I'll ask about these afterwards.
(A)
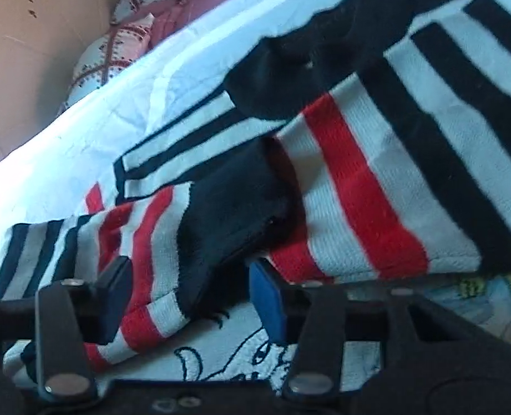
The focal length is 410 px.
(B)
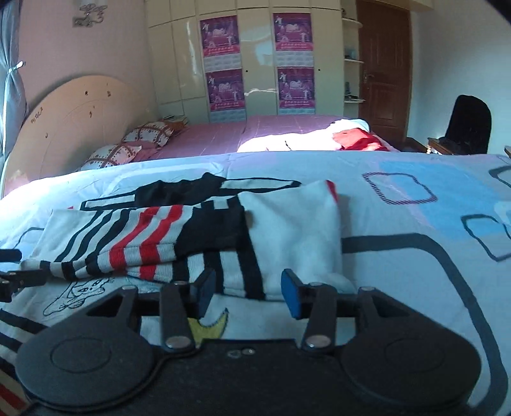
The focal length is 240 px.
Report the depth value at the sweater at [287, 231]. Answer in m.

0.260

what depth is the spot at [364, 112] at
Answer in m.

2.770

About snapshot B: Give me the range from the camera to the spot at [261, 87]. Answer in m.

2.257

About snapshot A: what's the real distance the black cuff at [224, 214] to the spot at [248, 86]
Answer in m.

0.118

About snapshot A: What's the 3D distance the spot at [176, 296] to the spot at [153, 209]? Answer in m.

0.069

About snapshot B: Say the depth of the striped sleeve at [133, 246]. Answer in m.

0.250

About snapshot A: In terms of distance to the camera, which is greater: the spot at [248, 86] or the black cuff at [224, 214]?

spot at [248, 86]

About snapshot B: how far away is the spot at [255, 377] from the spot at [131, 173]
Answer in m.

0.533

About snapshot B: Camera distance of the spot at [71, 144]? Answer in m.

1.120

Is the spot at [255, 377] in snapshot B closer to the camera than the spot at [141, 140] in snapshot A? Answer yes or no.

Yes

